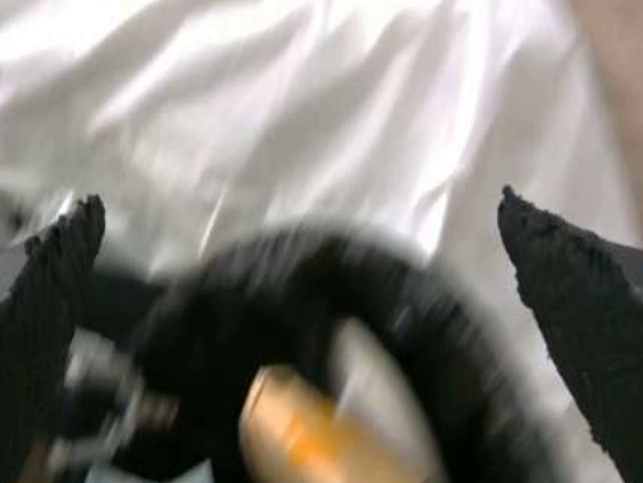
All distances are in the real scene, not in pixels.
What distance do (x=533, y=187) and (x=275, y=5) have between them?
0.185m

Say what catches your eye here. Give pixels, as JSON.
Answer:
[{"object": "cardboard", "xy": [304, 447]}]

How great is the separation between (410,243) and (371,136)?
0.179ft

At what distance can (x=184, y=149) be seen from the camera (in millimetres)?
320

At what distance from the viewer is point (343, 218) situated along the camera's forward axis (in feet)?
1.049

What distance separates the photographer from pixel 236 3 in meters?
0.302

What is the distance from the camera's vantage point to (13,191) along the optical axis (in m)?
0.360

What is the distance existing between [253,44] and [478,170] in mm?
149

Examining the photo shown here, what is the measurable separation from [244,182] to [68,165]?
0.472 feet

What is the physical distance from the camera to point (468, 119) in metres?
0.294

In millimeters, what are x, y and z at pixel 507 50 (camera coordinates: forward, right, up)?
(299, 109, 86)

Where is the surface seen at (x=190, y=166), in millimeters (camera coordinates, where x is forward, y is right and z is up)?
(322, -89, 39)

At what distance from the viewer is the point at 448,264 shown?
1.021 ft

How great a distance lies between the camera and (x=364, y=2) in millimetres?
297

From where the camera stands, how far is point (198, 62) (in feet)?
1.006
